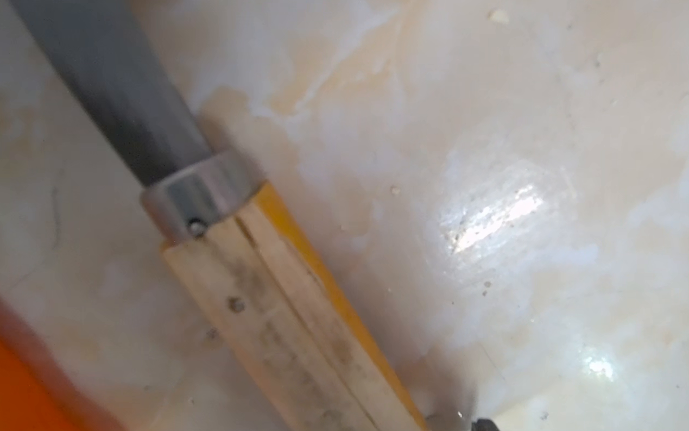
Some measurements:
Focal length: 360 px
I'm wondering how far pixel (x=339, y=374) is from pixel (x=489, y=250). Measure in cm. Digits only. 4.1
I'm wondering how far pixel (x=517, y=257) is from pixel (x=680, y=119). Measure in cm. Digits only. 4.4
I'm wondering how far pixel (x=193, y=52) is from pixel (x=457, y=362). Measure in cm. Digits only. 8.4
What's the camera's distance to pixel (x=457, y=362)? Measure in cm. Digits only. 8.8
